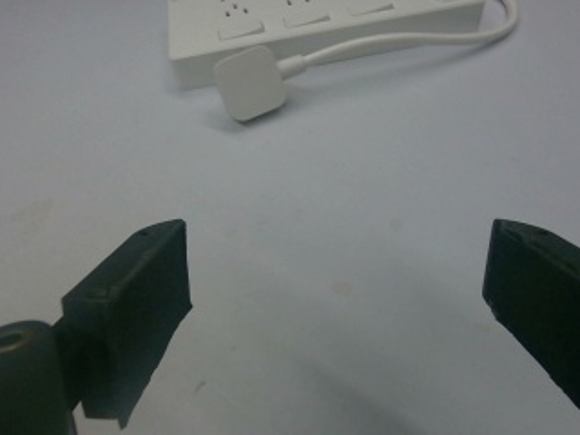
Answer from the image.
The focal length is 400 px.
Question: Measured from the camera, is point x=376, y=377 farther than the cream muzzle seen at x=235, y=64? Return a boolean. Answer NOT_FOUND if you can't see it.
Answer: NOT_FOUND

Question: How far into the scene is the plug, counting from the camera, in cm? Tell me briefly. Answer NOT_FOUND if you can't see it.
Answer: Roughly 22.8 centimeters.

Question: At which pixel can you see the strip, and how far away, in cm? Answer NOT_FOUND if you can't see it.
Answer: x=316, y=28, 25.9 centimeters

